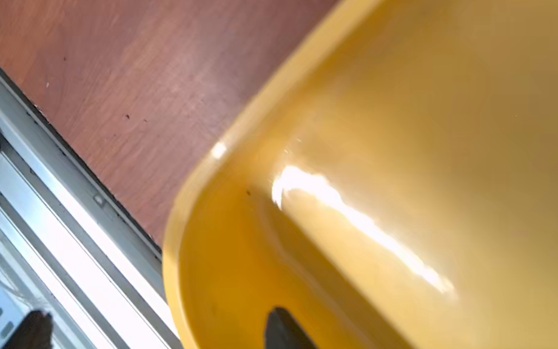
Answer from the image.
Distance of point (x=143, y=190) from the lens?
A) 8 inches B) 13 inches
A)
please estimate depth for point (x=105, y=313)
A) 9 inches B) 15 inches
A)
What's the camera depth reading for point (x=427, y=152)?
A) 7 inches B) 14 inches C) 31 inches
A)
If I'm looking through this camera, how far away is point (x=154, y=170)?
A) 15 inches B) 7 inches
B)
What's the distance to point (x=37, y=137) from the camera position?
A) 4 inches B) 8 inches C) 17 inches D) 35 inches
B)
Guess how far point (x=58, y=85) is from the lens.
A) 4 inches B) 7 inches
B)
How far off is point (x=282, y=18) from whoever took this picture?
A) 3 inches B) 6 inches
B)
